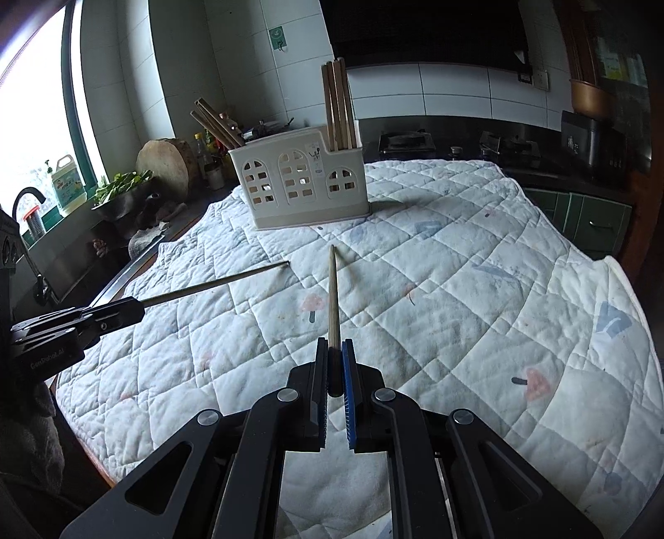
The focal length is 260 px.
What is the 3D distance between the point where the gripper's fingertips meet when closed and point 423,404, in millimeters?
77

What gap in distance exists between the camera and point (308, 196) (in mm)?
359

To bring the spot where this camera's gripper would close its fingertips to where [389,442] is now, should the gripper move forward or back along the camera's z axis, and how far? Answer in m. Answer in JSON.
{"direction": "back", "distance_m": 0.070}

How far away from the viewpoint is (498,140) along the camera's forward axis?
0.66m

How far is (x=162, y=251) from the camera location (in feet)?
1.42

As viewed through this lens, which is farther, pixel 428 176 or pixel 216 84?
pixel 216 84

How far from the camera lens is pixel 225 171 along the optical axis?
2.898 feet

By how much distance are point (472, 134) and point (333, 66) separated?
103.9 cm

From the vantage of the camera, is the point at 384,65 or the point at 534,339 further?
the point at 384,65

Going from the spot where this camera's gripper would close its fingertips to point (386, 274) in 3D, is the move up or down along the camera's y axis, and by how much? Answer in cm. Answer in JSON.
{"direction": "up", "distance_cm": 4.4}

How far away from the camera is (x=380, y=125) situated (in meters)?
0.99

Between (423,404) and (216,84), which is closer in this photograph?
(423,404)

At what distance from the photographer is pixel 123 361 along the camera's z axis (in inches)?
8.79

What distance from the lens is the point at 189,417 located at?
16.3 cm

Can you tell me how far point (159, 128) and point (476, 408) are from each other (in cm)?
128.5

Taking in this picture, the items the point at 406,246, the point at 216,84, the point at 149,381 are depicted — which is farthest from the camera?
the point at 216,84

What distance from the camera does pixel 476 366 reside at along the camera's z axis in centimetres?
15.9

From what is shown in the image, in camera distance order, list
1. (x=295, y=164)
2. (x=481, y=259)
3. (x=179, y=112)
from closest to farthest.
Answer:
(x=481, y=259) < (x=295, y=164) < (x=179, y=112)

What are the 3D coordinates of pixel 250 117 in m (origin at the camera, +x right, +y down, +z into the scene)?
(-0.419, -0.860, 1.086)

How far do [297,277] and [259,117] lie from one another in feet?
3.96

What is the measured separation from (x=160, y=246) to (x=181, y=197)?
48.1cm

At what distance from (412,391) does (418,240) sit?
0.20 metres

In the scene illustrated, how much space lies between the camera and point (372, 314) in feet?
0.73

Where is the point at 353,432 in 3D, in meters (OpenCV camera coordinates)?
(0.007, 0.043, 0.064)

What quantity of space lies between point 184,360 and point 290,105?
4.065ft

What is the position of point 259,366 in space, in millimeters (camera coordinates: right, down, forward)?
(-58, 69, 197)

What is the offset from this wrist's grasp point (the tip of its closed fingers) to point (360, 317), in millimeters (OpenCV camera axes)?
(25, -5, 92)
